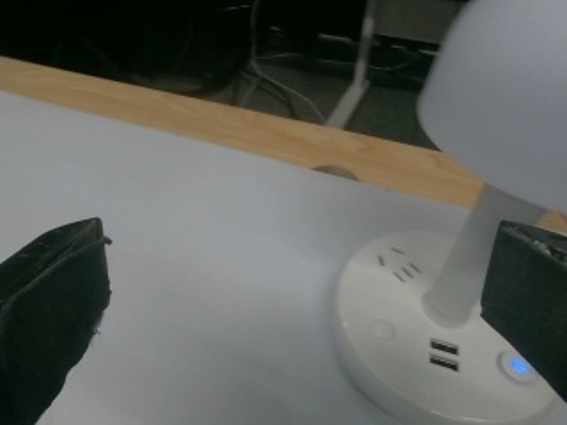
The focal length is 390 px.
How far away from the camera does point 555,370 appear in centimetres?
7.3

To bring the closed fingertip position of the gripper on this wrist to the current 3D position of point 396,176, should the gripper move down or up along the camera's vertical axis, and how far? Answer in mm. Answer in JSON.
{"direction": "up", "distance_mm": 41}

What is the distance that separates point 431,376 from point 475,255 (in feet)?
0.21

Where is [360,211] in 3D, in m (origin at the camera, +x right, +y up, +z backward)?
(0.060, 0.001, -0.308)

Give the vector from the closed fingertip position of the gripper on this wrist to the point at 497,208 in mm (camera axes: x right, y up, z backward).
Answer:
(83, 8, -43)

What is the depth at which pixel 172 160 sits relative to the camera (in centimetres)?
34.4

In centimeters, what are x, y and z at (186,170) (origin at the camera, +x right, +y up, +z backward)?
(-8.5, 3.7, -33.4)

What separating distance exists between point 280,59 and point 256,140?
159.4 cm

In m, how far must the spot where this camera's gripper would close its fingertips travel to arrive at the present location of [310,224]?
0.18

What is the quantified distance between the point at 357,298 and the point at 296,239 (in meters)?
0.08

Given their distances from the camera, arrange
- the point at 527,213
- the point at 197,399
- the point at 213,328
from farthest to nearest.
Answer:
1. the point at 213,328
2. the point at 197,399
3. the point at 527,213

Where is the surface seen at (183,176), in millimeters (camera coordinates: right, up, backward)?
(-87, 32, -329)

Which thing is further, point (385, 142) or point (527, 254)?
point (385, 142)

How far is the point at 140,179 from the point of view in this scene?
0.32 m

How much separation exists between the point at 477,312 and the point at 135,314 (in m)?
0.20

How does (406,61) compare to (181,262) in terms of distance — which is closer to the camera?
(181,262)

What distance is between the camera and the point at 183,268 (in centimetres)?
26.3

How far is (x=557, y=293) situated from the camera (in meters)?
0.07

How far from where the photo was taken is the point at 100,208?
29.8 centimetres

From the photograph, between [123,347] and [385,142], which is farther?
[385,142]

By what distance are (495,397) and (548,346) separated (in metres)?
0.13

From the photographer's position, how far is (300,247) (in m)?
0.28

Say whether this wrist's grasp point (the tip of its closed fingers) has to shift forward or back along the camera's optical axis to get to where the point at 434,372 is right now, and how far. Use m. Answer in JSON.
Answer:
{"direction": "forward", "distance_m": 0.078}

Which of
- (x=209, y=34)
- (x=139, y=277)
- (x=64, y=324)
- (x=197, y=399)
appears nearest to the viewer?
(x=64, y=324)

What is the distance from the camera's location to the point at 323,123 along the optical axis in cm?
149.2

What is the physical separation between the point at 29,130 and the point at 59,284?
15.30 inches

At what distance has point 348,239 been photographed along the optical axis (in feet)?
0.94
